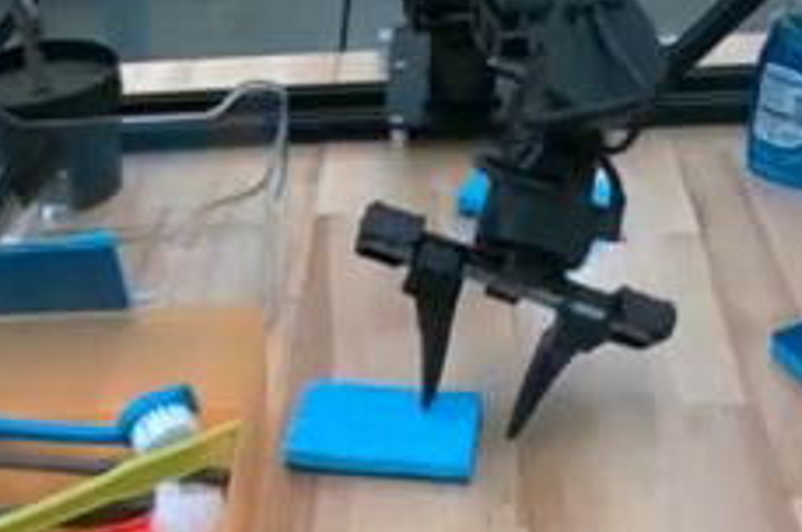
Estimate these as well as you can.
How long is the blue sponge at pixel [365, 425], as best you can tell?
(A) 10.5 centimetres (B) 7.3 centimetres (C) 5.2 centimetres
A
How much distance separates the camera from the blue sponge at pixel [365, 425]?
(A) 16.9 centimetres (B) 32.8 centimetres (C) 63.7 centimetres
C
Estimate how far from the lens the blue brush at pixel [155, 421] is.
(A) 99.1 centimetres (B) 61.9 centimetres
B
Based on this photo, what's the distance between the blue brush at pixel [155, 421] and the blue sponge at pixel [365, 425]?
(A) 6.0 centimetres (B) 11.5 centimetres (C) 3.1 centimetres
B
